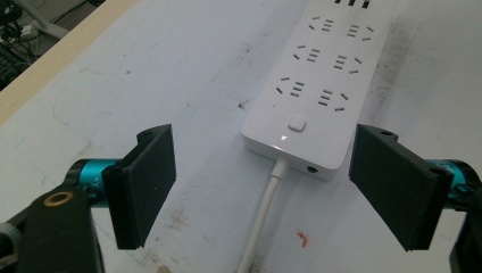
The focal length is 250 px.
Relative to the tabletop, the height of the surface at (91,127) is 0 centimeters.
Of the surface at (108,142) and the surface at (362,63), the surface at (362,63) is higher.
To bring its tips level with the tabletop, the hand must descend 11 centimeters.
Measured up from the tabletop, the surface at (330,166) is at 3 centimeters.
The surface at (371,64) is 3 centimeters above the tabletop.
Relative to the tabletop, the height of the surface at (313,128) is 3 centimeters.
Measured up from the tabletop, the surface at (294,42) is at 3 centimeters.
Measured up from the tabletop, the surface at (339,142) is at 3 centimeters.
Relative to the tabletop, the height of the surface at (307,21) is 3 centimeters.
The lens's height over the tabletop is 21 centimeters.
